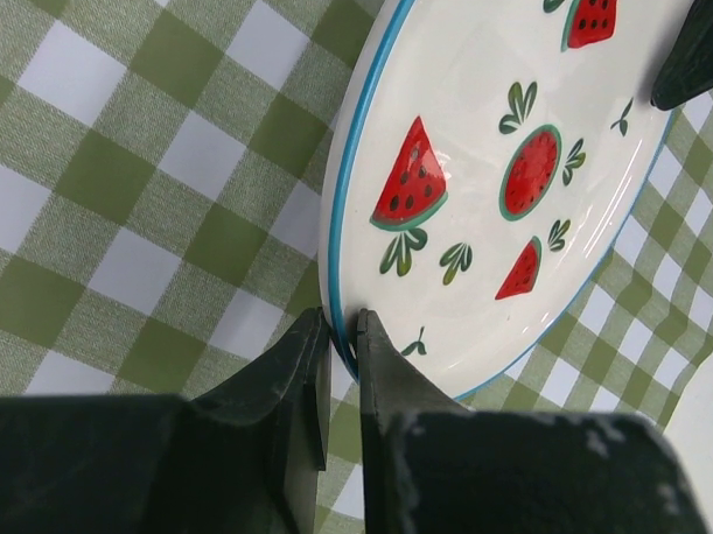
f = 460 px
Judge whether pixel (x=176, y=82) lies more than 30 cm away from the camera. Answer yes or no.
No
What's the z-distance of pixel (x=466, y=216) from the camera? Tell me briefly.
16.8 cm, roughly.
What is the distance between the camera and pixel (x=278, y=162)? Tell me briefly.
Pixel (x=278, y=162) sits about 18.2 cm away.
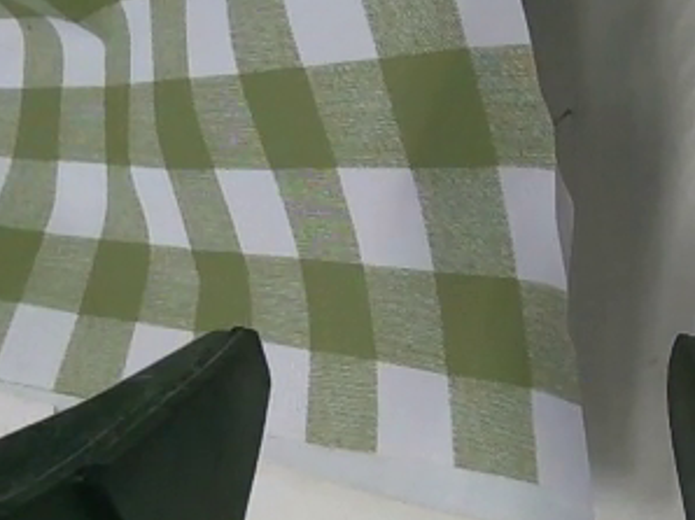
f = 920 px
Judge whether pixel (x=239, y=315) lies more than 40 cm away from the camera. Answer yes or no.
No
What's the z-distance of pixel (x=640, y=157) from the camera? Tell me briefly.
21.3 cm, roughly.
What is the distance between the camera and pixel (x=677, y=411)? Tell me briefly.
Pixel (x=677, y=411) sits about 13.5 cm away.
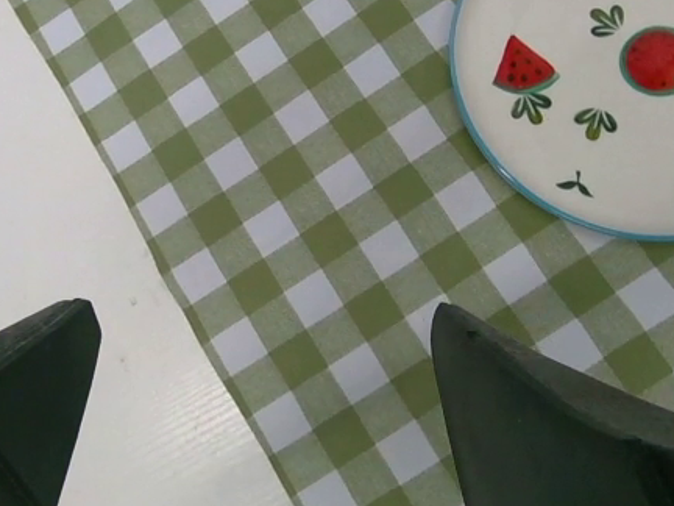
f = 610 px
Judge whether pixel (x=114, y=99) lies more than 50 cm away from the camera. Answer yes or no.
No
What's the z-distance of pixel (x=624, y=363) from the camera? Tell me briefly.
32.7 cm, roughly.
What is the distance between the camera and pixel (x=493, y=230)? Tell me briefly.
Pixel (x=493, y=230) sits about 34.3 cm away.
